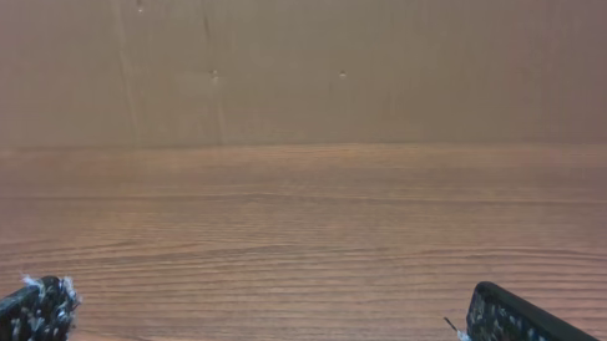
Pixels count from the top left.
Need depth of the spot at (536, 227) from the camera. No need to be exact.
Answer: Maybe 17 in.
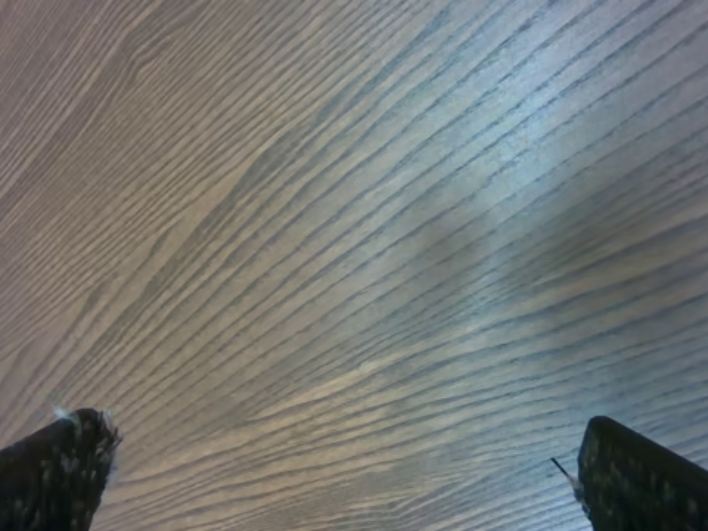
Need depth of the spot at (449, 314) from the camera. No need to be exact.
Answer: Maybe 9 in.
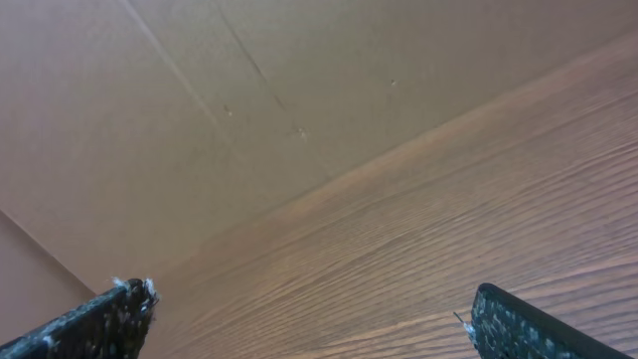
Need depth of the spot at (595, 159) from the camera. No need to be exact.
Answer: Maybe 13 in.
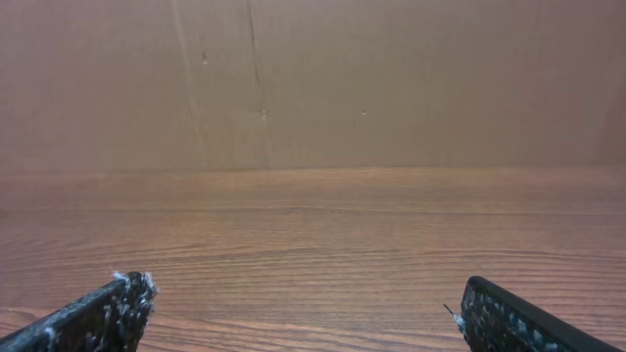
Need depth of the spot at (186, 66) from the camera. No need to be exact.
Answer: Maybe 24 in.
